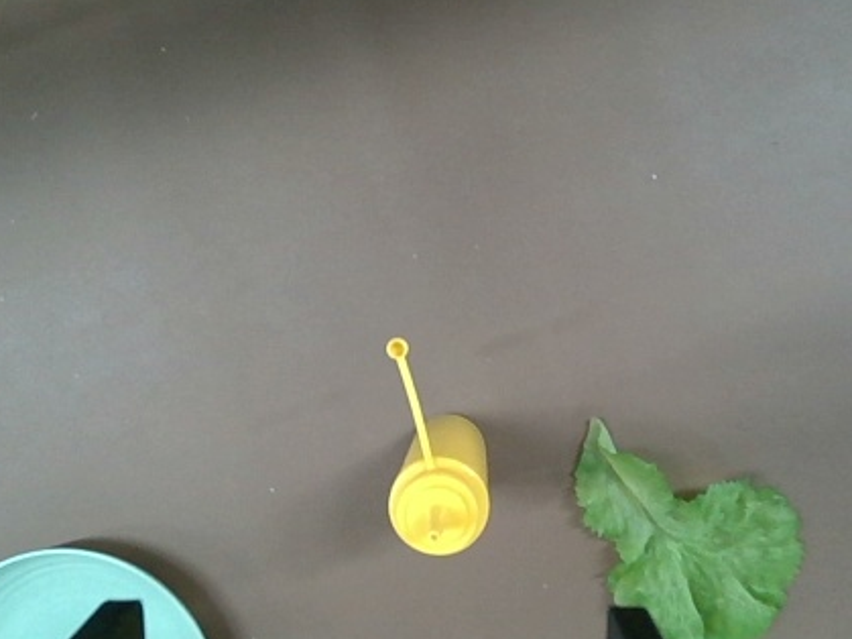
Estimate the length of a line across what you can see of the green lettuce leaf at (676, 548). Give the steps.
Actual size ≈ 13.7 cm
Endpoints: (584, 512), (786, 592)
Apparent size = √((786 - 584)² + (592 - 512)²) = 217 px
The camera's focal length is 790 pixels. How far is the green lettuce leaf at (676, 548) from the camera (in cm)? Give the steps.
Distance from the camera = focal length × actual size / apparent size = 790 × 13.7 / 217 = 49.9 cm
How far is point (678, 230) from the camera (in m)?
0.494
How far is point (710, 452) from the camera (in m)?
0.500
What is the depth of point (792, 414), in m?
0.496
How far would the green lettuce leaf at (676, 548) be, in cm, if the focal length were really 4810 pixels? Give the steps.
Distance from the camera = focal length × actual size / apparent size = 4810 × 13.7 / 217 = 303.7 cm
